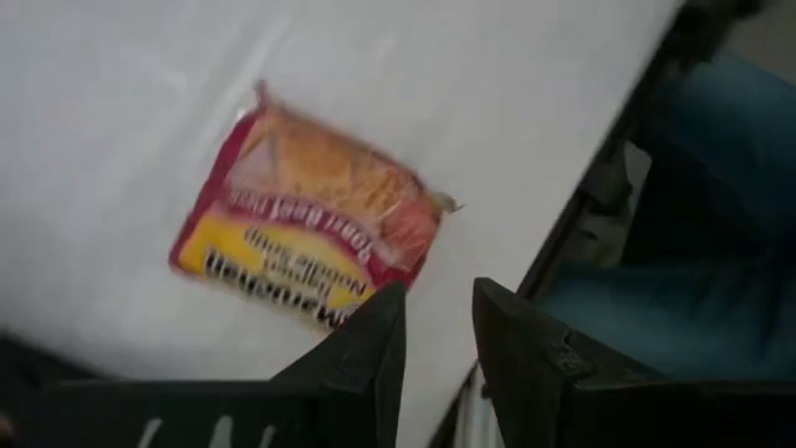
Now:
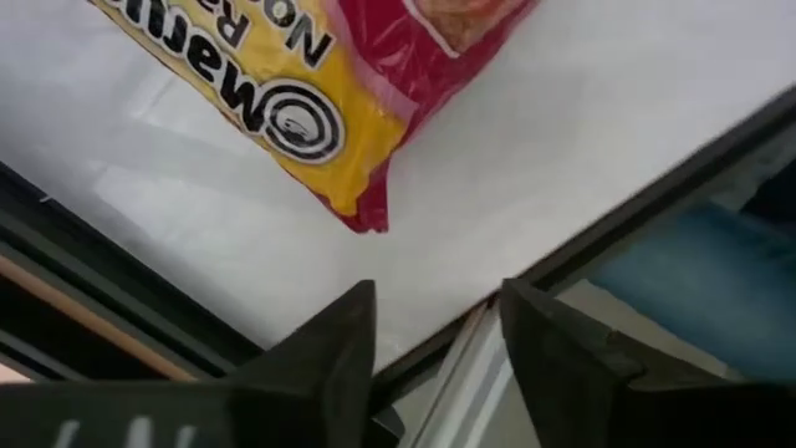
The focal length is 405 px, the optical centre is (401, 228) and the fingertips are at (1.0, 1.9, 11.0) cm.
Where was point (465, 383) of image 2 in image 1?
[472, 439]
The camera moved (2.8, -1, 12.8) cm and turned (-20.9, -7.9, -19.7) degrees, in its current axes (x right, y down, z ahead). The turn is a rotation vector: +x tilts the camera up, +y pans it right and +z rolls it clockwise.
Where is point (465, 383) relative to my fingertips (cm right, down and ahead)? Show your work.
Match in image 1: (472, 439)
Lens distortion: small
Without the rotation = (472, 439) rotated by (20.9, 7.9, 19.7) degrees = (474, 299)
Parallax in y = 299 - 383 = -84 px
Pixels from centre = 299 - 228 = 71 px
Depth = (focal length × move down - pixels from centre × move ahead) / parallax = (405 × (-1) - 71 × 12.8) / (-84) = (-405 - 908.8) / (-84) = -1313.8 / (-84) = 15.6 cm
Right of the camera = (x - centre x) × depth / focal length = (465 - 401) × 15.6 / 405 = 2.5 cm
Down from the camera = (y - centre y) × depth / focal length = (383 - 228) × 15.6 / 405 = 6.0 cm
Offset = (right, down, depth) - fingertips = (2.5, 6.0, 15.6) - (1.0, 1.9, 11.0) = (1.5, 4.1, 4.6) cm
Between the fingers? no
